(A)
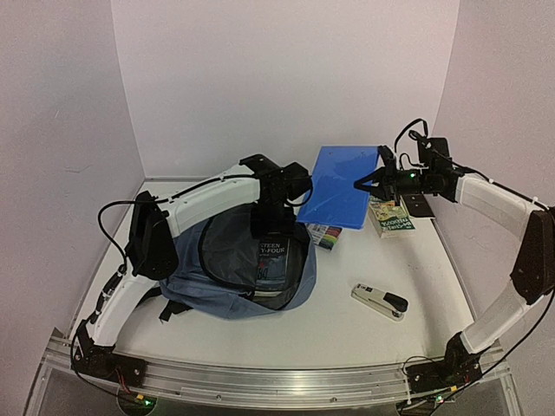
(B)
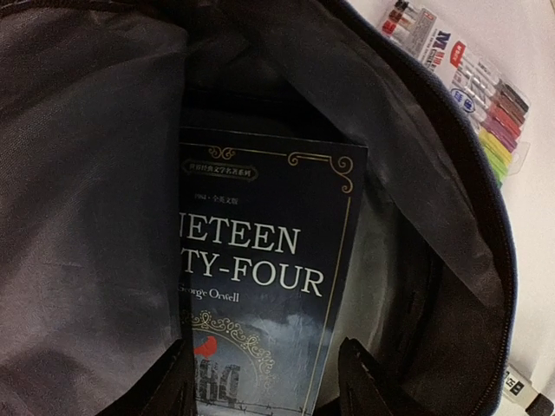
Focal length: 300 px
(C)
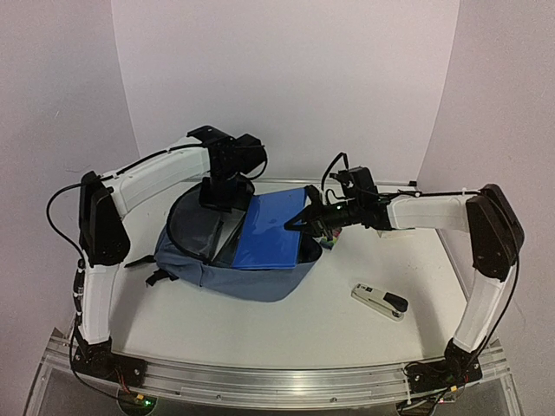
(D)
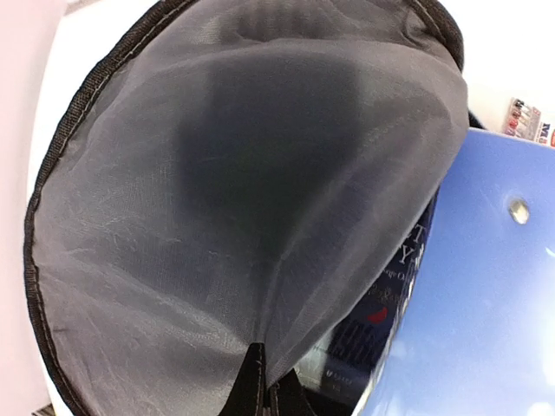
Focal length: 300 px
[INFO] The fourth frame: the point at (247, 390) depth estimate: 64 mm
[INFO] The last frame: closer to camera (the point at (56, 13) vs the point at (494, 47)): the point at (494, 47)
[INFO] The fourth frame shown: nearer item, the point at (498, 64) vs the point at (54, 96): the point at (498, 64)
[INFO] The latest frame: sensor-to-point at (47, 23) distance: 339 mm
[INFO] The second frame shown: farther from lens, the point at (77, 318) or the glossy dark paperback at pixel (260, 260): the glossy dark paperback at pixel (260, 260)
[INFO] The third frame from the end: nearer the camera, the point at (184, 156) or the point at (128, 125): the point at (128, 125)
